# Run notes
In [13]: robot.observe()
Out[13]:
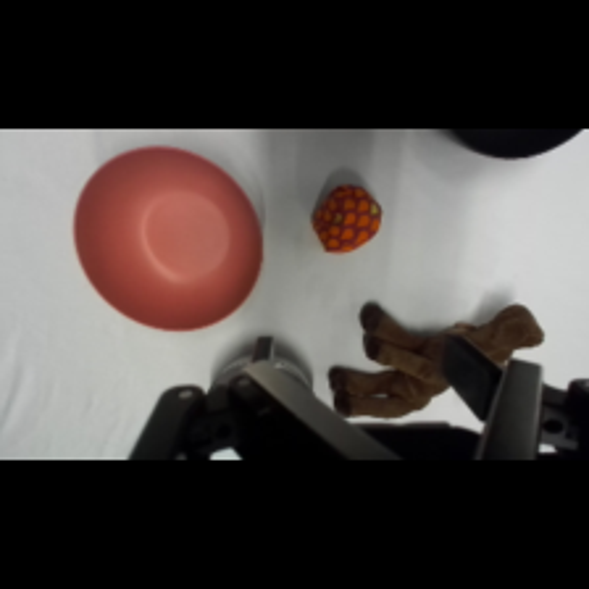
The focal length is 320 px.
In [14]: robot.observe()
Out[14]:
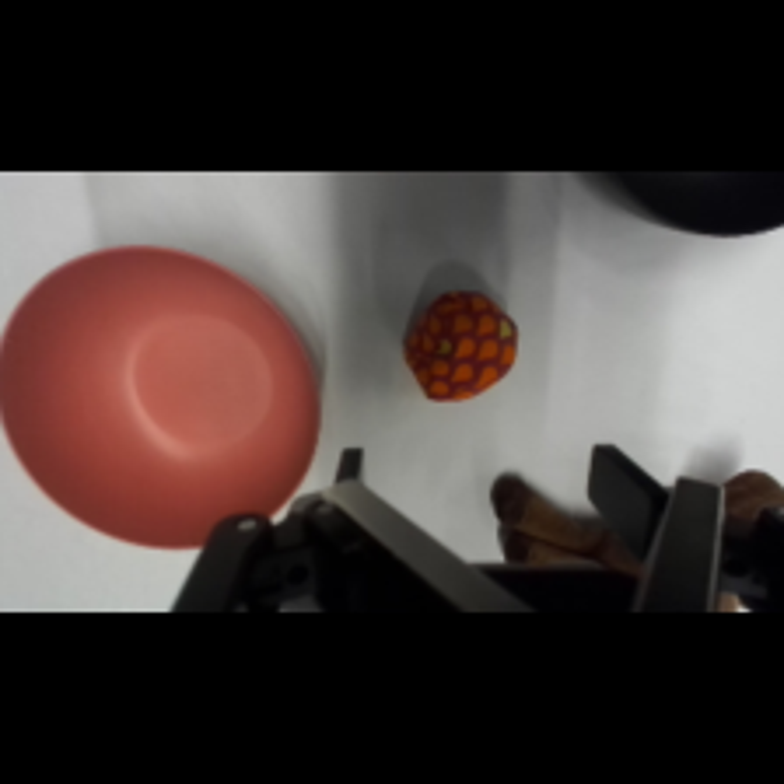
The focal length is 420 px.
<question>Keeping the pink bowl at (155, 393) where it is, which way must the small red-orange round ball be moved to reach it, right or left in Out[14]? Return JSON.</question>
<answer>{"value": "left"}</answer>
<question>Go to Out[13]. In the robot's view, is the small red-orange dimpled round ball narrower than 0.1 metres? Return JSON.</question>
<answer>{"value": true}</answer>
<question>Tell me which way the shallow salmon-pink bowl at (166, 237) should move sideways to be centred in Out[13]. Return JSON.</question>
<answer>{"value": "right"}</answer>
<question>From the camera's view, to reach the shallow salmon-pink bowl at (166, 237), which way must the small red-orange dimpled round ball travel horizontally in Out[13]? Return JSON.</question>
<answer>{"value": "left"}</answer>
